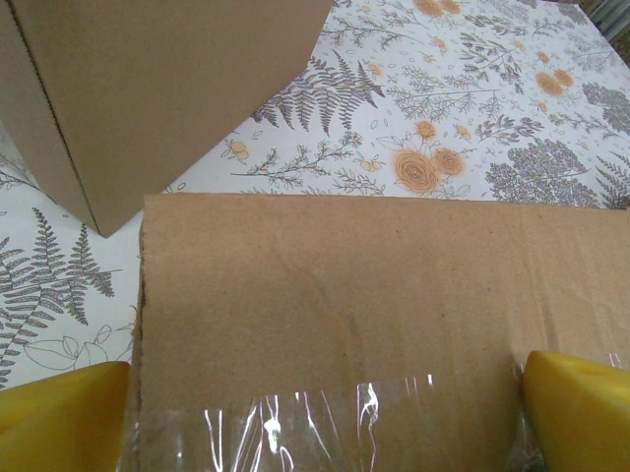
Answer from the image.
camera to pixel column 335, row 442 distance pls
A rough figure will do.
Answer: approx. 7 cm
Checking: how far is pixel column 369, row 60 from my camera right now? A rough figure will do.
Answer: approx. 39 cm
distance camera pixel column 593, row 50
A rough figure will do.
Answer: approx. 56 cm
